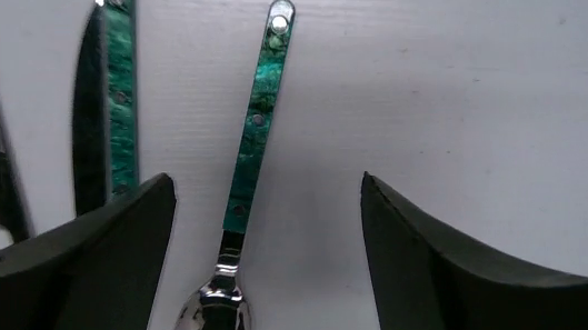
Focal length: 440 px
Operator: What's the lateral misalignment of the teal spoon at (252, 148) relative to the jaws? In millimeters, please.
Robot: 10 mm left
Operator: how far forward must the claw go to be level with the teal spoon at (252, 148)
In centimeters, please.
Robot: 4.8 cm
